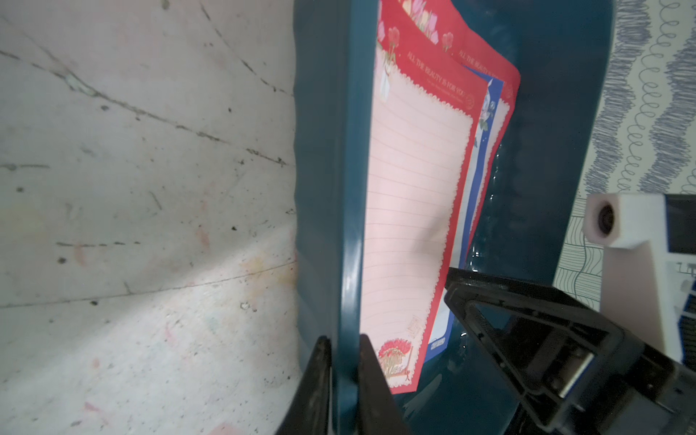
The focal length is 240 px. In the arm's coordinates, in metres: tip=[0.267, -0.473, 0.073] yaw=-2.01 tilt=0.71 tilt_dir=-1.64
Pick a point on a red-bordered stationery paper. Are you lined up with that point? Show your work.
Red-bordered stationery paper: at (429, 94)
Going straight down, the gripper lands at: (282, 288)
Gap right in the picture ≈ 0.087 m
Gap up in the picture ≈ 0.101 m
Picture right, in the arm's axes = (cos(yaw), sin(yaw)) = (cos(-2.01), sin(-2.01)) = (-0.425, -0.905)
Picture up, in the arm's axes = (-sin(yaw), cos(yaw)) = (0.905, -0.425)
Move = gap right × picture right + gap up × picture up = 0.087 × (-0.425, -0.905) + 0.101 × (0.905, -0.425) = (0.054, -0.122) m
Goal = tip + move = (0.267, -0.473) + (0.054, -0.122) = (0.321, -0.595) m
Distance to move = √(0.054² + (-0.122)²) = 0.133 m
Lined up (within 0.02 m)? 0.133 ≥ 0.02, so no
